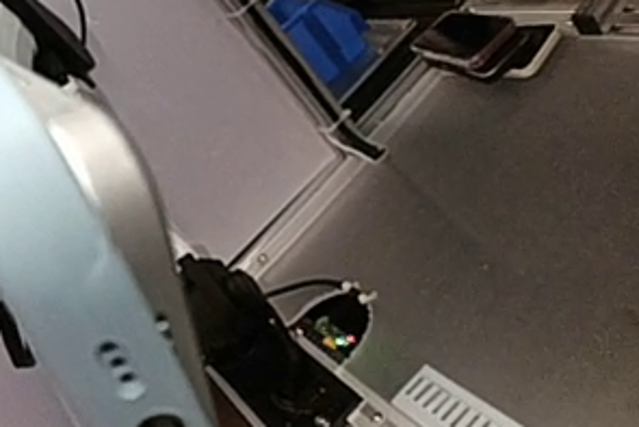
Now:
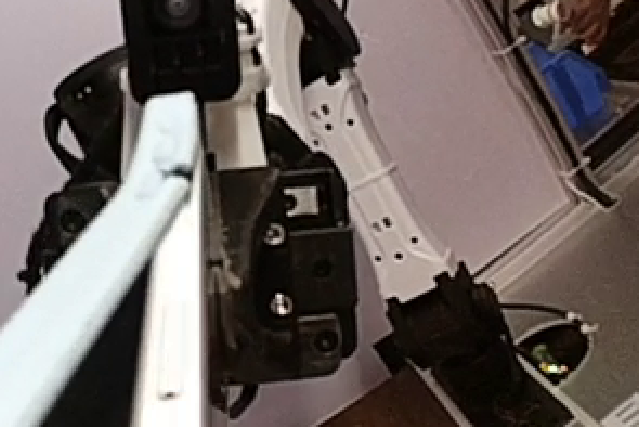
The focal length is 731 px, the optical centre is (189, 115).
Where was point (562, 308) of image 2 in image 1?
[337, 278]
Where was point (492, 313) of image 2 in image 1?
[254, 299]
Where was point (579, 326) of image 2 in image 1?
[357, 295]
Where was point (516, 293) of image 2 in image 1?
[286, 268]
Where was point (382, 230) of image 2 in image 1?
hidden
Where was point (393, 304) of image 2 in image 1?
hidden
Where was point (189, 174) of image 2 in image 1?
moved
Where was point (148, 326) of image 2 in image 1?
moved
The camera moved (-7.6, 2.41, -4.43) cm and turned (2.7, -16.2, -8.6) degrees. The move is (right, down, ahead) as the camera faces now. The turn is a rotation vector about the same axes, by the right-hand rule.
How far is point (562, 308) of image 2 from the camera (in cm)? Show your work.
In image 1: (337, 278)
Lens distortion: too large to triangulate
Depth by eye ≈ 64.8 cm
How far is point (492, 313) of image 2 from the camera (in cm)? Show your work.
In image 1: (254, 299)
Lens distortion: too large to triangulate
Depth by eye ≈ 54.4 cm
